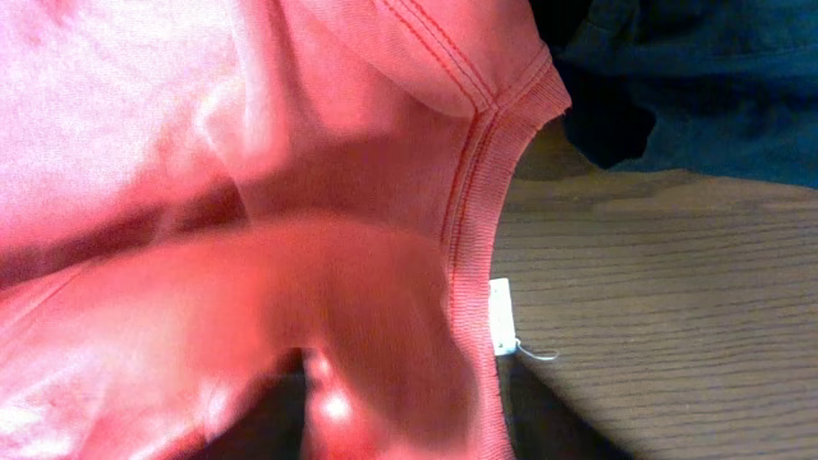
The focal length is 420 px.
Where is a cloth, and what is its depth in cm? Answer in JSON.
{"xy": [208, 115], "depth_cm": 16.1}
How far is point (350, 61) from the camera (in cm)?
15.9
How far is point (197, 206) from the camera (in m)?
0.17
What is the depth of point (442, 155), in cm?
16.6
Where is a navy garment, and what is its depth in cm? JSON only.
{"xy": [688, 72], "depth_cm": 14.3}
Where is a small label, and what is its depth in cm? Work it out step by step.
Position in the image: (501, 318)
Endpoints: (496, 279), (505, 354)
Apparent span = √((505 - 496)² + (354 - 279)²) = 76 px
Physical span ≈ 3.2 cm
Depth = focal length × physical span / apparent span = 420 × 3.2 / 76 = 17.7 cm
